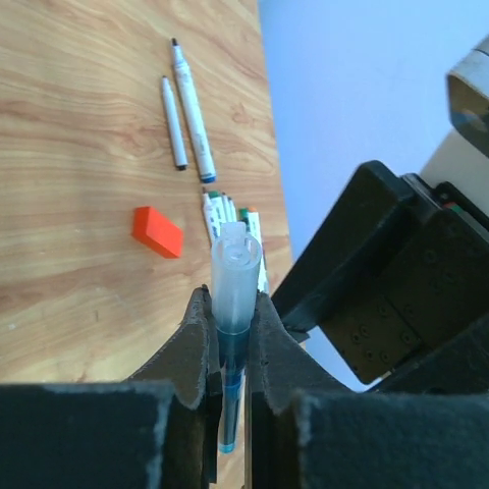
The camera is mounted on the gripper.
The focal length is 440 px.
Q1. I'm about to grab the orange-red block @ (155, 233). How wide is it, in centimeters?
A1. 2.8 centimeters

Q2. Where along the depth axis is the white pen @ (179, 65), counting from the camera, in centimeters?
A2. 41.3 centimeters

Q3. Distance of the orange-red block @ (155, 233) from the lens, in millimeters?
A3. 337 millimeters

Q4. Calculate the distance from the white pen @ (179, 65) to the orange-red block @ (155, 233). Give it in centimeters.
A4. 17.8 centimeters

